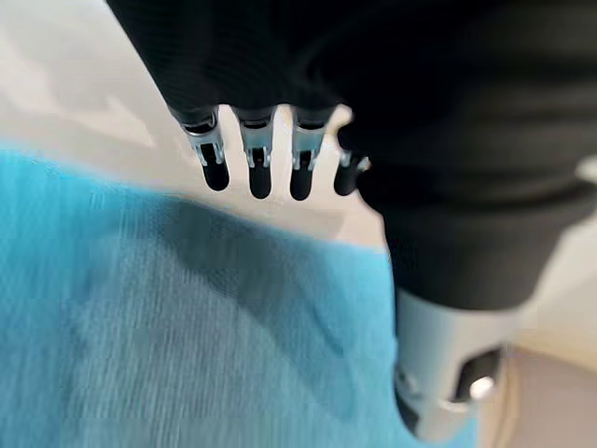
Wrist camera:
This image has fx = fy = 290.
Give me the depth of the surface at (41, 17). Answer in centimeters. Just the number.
19.7

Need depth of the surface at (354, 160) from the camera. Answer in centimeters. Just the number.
13.6

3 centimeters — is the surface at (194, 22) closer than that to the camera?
No.

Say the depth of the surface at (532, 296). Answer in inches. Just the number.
2.4

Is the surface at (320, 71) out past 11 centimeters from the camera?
No.

